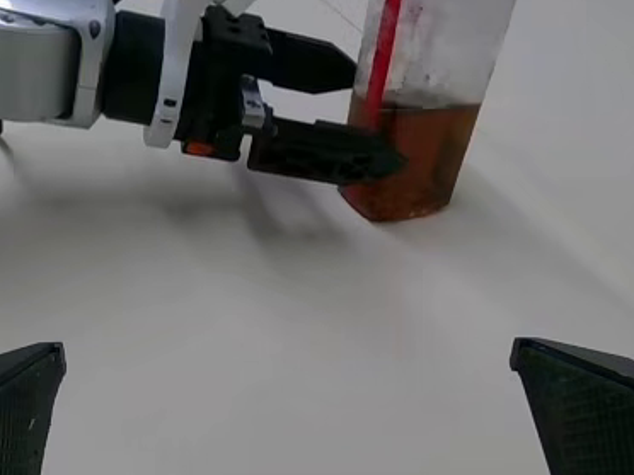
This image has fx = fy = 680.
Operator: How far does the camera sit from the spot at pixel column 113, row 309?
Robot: Approximately 28.1 centimeters.
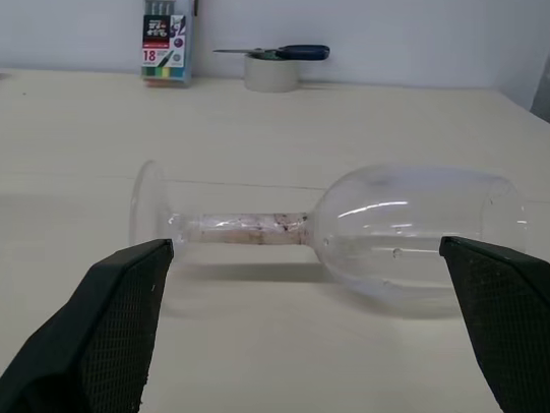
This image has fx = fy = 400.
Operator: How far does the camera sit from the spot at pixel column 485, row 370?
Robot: Approximately 8.5 centimeters.
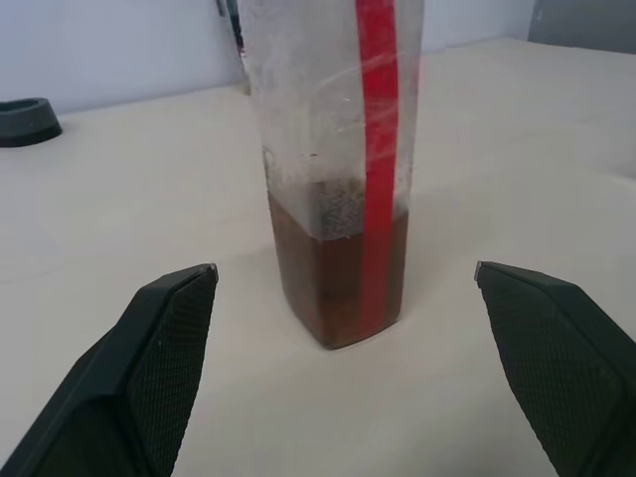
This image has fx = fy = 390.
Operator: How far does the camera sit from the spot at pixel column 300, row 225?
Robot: Approximately 14.4 centimeters.
